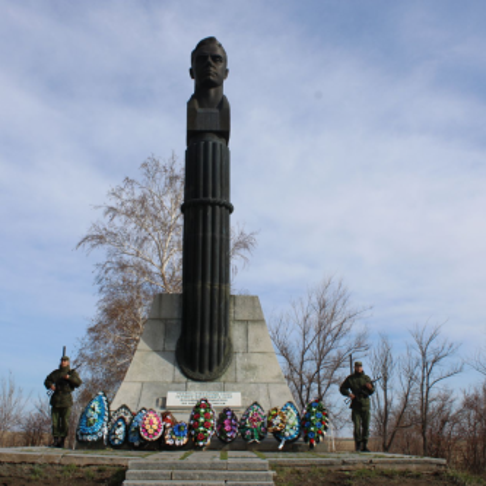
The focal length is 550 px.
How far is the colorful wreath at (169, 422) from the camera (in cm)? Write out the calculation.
Opposite edges: (164, 411), (168, 431)
True span ≈ 31.1 cm
Apparent span = √((168 - 164)² + (431 - 411)²) = 20 px
Distance = focal length × true span / apparent span = 550 × 31.1 / 20 = 855.2 cm
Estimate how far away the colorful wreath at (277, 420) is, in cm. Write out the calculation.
Opposite edges: (276, 406), (276, 432)
True span ≈ 39.9 cm
Apparent span = 432 - 406 = 26 px
Distance = focal length × true span / apparent span = 550 × 39.9 / 26 = 844.0 cm
